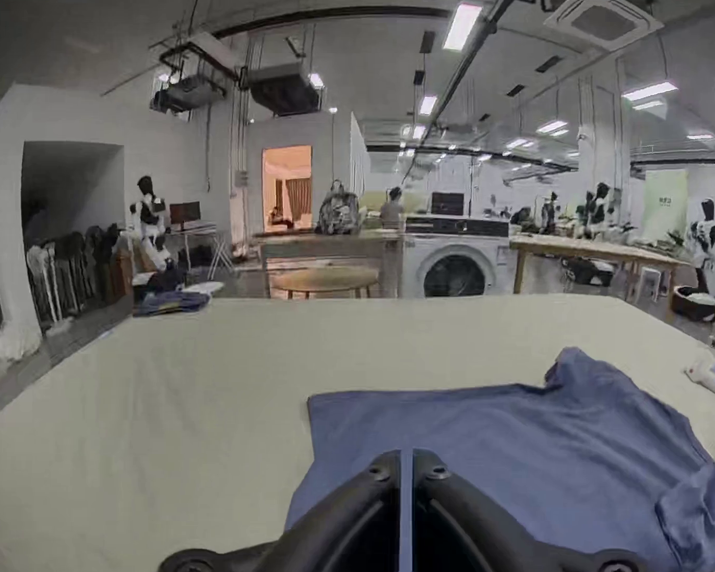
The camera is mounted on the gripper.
Give the depth of the spot at (238,433) relative to the camera.
Answer:
40.2 cm
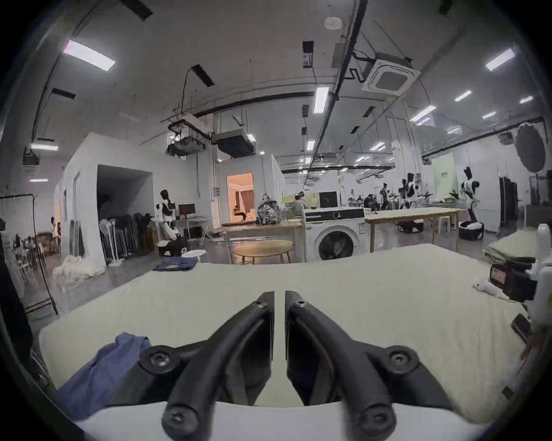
Give the depth of the spot at (208,161) relative to the camera.
Answer:
582.5 cm
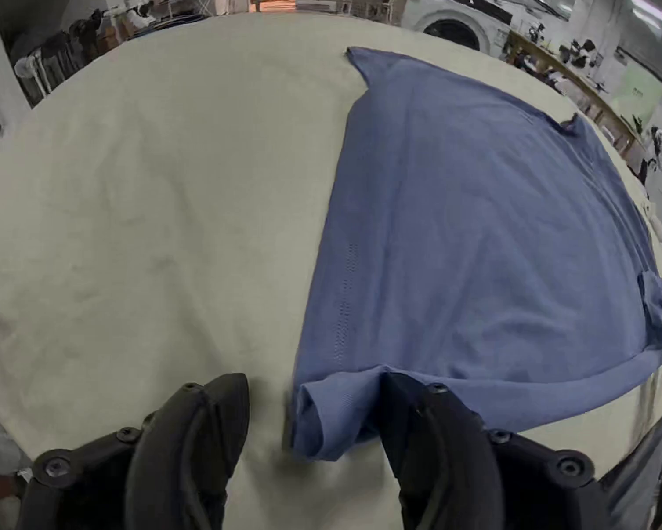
Give the depth of the spot at (462,148) relative to the camera.
Answer:
21.0 cm
